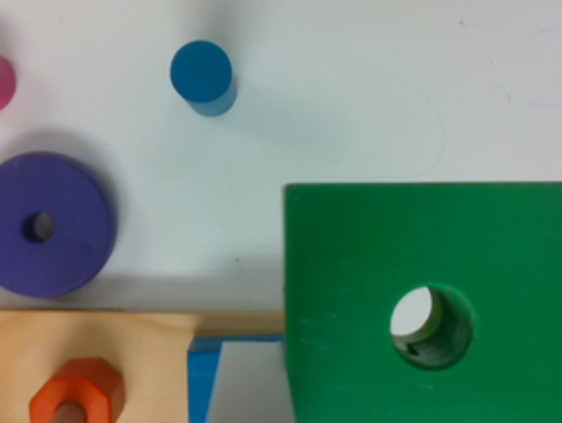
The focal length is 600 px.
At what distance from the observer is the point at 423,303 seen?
1.145 ft

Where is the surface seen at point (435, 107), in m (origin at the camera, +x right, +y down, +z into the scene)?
(0.087, -0.059, 0.343)

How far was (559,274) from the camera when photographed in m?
0.11

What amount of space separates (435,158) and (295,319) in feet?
0.84

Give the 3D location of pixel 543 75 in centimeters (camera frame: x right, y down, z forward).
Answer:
(14.8, -7.7, 34.4)

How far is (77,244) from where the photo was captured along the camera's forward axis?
0.32m

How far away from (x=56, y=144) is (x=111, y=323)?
104mm

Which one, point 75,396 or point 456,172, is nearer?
point 75,396

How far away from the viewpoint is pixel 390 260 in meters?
0.11

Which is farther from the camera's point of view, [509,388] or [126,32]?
[126,32]

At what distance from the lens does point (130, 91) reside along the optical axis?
1.102 feet

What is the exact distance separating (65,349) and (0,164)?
104 mm

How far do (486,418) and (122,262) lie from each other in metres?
0.27

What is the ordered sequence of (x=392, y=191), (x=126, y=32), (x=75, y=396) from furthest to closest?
(x=126, y=32), (x=75, y=396), (x=392, y=191)

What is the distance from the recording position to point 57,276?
32.4cm

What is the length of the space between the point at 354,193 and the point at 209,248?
0.24 m

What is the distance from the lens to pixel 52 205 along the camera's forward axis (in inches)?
12.59

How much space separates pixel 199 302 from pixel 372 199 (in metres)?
0.25

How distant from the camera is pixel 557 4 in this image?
342 millimetres

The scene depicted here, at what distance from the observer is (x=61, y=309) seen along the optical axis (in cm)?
33.0

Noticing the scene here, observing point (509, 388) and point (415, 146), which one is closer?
point (509, 388)

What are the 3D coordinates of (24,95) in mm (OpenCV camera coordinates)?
(-142, -64, 334)

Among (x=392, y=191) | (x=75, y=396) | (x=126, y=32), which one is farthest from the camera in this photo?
(x=126, y=32)
